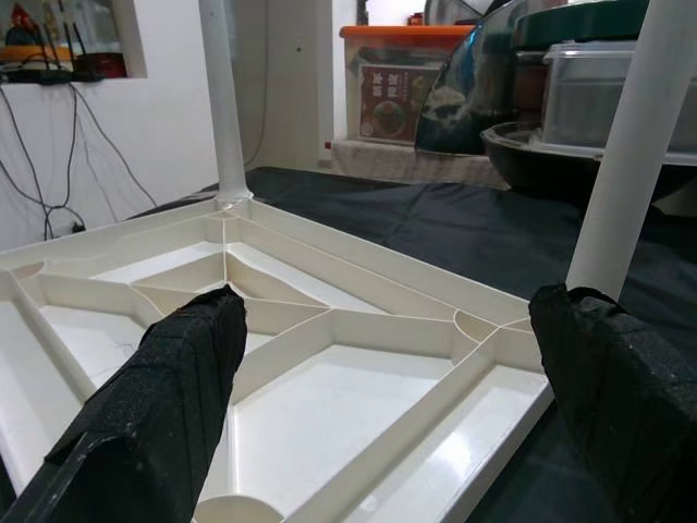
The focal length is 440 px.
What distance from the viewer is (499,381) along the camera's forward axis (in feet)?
1.107

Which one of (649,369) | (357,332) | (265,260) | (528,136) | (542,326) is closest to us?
(649,369)

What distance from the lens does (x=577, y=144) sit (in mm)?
694

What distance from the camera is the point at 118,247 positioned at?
511 mm

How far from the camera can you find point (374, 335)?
37.6cm

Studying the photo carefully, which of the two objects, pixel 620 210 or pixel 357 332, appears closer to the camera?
pixel 620 210

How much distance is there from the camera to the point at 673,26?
25.4 centimetres

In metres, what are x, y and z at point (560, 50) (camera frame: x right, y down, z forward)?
(0.311, -0.306, 0.656)

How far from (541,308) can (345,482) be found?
0.175m

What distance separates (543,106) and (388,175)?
516mm

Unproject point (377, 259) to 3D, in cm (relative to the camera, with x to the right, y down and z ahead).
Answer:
(2.9, 0.1, 46.6)

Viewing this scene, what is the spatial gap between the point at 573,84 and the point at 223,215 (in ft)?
1.782

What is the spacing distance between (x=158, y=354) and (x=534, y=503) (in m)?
0.257

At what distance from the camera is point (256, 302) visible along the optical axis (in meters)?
0.388

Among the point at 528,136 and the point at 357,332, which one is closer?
the point at 357,332

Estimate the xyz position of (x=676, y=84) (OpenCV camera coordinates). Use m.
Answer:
(0.191, -0.102, 0.261)

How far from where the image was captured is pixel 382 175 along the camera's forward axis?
121.0cm

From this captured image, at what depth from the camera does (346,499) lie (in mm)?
236

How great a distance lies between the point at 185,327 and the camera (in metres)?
0.078

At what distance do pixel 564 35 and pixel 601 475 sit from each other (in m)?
0.784

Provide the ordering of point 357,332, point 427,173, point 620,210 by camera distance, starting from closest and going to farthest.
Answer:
1. point 620,210
2. point 357,332
3. point 427,173

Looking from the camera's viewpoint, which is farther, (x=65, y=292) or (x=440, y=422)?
(x=65, y=292)

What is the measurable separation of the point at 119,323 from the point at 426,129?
36.08 inches
